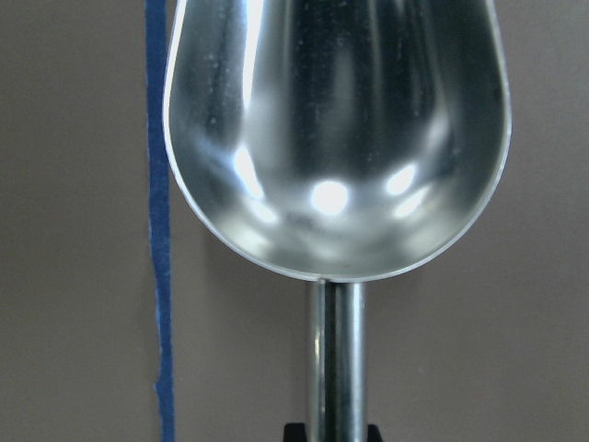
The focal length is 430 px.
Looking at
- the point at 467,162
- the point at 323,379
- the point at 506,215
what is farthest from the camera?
the point at 506,215

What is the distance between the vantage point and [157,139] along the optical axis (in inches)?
7.84

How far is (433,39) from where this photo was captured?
0.14m

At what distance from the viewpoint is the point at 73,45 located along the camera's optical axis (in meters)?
0.20

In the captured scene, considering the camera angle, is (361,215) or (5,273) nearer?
(361,215)

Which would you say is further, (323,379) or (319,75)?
(319,75)

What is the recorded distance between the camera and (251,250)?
0.409 ft

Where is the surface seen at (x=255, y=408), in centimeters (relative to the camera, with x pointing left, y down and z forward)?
(2.0, 9.3, 20.9)

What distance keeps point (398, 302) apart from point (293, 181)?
0.09 m

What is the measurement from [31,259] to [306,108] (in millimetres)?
158

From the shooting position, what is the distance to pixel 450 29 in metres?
0.14

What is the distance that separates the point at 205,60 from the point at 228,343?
0.13 meters

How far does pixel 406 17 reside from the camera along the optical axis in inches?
5.69

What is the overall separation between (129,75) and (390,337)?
173 mm

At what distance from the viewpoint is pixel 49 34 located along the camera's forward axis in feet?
0.65

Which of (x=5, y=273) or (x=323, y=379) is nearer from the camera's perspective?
(x=323, y=379)

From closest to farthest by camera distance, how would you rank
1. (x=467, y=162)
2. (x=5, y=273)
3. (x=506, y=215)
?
(x=467, y=162)
(x=506, y=215)
(x=5, y=273)

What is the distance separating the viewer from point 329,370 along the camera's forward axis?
0.11 metres

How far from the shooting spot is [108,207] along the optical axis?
204 mm

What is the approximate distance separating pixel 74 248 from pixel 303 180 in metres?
0.13

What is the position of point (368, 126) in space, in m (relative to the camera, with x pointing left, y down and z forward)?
(-0.025, -0.032, 0.148)

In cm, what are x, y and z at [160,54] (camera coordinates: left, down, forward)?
(6.2, -7.6, 19.5)

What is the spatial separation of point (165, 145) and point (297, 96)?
0.08 metres
